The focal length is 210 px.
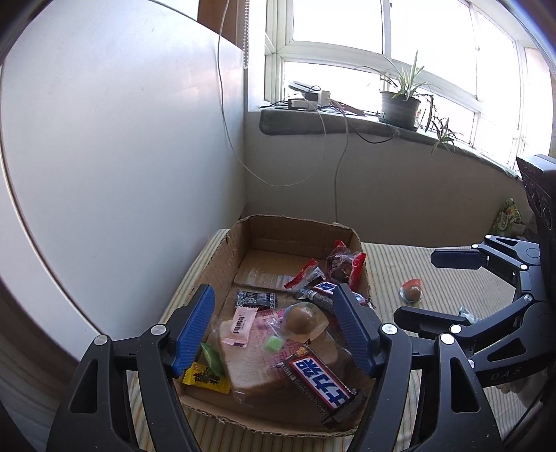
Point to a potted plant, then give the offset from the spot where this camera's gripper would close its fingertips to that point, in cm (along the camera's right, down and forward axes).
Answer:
[398,103], offset (39.3, -43.8, 37.1)

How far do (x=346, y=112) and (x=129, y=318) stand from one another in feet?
3.393

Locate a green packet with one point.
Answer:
[506, 221]

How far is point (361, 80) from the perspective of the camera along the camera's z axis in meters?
1.031

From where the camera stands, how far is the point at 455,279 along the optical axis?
277 mm

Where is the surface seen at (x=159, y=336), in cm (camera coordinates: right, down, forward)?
(-4.6, 4.2, 6.9)

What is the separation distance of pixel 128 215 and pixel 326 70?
1.380 m

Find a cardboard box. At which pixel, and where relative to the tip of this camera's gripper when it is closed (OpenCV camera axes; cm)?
[209,271], offset (-7.1, 1.0, 9.5)

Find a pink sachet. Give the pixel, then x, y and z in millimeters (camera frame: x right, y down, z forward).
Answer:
(240,326), at (-31, 90, 186)

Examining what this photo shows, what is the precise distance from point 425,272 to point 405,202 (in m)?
0.431

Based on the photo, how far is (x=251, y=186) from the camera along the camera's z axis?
0.700 m

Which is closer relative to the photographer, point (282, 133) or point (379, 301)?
point (379, 301)

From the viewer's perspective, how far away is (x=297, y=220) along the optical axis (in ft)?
1.001

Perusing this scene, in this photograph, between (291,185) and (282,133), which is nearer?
(282,133)

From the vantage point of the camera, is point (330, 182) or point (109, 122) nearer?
point (109, 122)

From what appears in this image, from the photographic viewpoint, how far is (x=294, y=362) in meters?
0.142

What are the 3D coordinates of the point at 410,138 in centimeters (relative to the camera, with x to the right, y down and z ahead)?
(43.0, -29.1, 52.9)

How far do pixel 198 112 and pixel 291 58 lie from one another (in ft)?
3.629

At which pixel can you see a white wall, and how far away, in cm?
(122, 139), 16.0 cm

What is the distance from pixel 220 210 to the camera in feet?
1.590

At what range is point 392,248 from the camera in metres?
0.350

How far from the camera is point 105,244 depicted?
156 mm

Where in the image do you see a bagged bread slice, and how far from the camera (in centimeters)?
[250, 365], 15.5 centimeters
